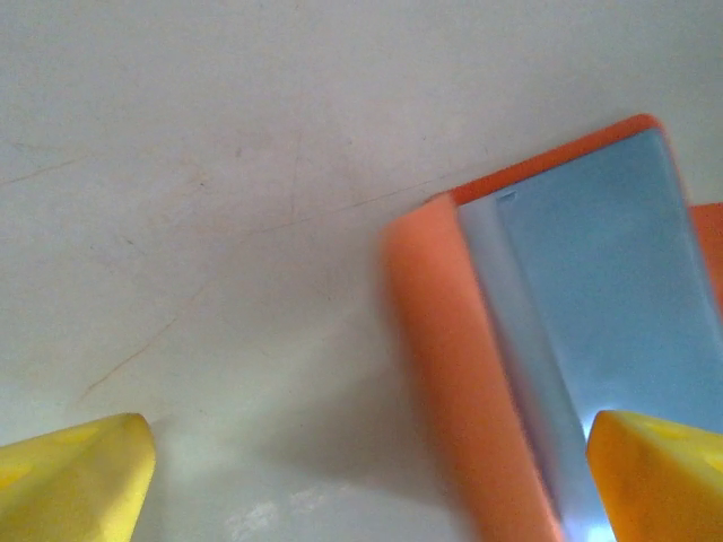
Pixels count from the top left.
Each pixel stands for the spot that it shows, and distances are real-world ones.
pixel (x=632, y=105) to pixel (x=456, y=81) dist ... 53 millimeters.
pixel (x=60, y=419) z-depth ... 98 millimeters.
depth reading for pixel (x=632, y=105) ... 125 millimeters.
farther one between pixel (x=20, y=145) and pixel (x=524, y=174) ... Pixel (x=524, y=174).
straight-line distance pixel (x=60, y=419) to pixel (x=524, y=174) ... 126 millimeters.
pixel (x=20, y=145) → pixel (x=564, y=123) length ... 132 millimeters.
depth at pixel (x=564, y=123) ... 121 millimeters.
pixel (x=456, y=81) depth (from camera) ... 114 millimeters.
